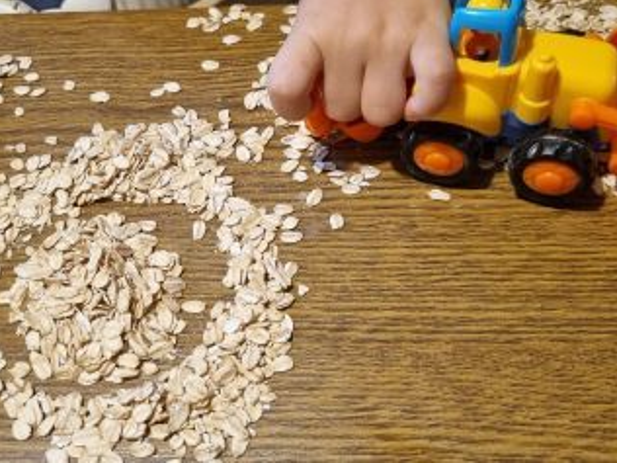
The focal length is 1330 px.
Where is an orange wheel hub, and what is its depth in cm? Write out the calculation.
Location: (440, 159)
Endpoints: (414, 153), (465, 165)
Apparent span = √((465 − 414)² + (165 − 153)²) = 52 px
Real span ≈ 1.9 cm
Depth = focal length × real span / apparent span = 1330 × 1.9 / 52 = 48.6 cm
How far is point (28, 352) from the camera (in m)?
0.471
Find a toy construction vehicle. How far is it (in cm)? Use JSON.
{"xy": [545, 108], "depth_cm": 47.5}
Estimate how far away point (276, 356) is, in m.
0.457
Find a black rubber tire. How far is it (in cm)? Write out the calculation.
Location: (555, 153)
Endpoints: (508, 159), (596, 172)
Apparent span = √((596 − 508)² + (172 − 159)²) = 89 px
Real span ≈ 3.2 cm
Depth = focal length × real span / apparent span = 1330 × 3.2 / 89 = 47.8 cm
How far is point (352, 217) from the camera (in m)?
0.495
